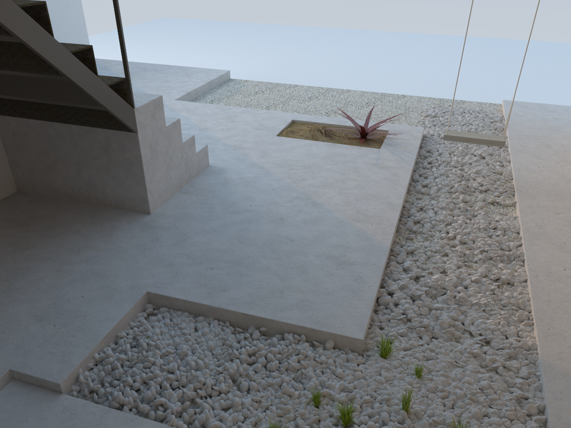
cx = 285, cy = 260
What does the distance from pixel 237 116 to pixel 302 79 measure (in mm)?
4987

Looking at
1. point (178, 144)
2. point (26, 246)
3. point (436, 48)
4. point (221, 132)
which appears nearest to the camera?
point (26, 246)

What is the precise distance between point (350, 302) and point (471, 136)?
205 cm

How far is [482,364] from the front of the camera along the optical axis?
2396mm

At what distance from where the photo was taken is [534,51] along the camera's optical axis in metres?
12.4

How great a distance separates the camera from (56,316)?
2.51 meters

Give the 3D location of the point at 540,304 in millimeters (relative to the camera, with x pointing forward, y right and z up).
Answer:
(2731, 1412, -241)

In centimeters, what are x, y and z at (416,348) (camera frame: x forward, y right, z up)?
(245, 65, -44)

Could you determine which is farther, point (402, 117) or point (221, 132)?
point (402, 117)

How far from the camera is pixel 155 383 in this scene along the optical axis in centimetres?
221

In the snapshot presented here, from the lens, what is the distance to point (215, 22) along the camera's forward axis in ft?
52.6

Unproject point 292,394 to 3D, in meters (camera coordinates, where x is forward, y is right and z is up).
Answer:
(2.18, 0.03, -0.59)

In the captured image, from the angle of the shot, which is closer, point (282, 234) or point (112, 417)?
point (112, 417)

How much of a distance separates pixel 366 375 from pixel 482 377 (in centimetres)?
54

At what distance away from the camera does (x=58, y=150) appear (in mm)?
3381

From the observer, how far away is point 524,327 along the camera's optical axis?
2.59 metres

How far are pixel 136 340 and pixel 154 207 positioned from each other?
1236 millimetres

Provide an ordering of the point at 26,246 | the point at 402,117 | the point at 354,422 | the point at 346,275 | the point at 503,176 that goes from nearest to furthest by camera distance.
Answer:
the point at 354,422 < the point at 346,275 < the point at 26,246 < the point at 503,176 < the point at 402,117

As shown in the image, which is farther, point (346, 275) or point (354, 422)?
point (346, 275)

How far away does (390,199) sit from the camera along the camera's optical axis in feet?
12.0

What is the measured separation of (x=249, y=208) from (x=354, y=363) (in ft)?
5.12

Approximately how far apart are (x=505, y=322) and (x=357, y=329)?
830mm

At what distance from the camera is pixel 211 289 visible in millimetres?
2711
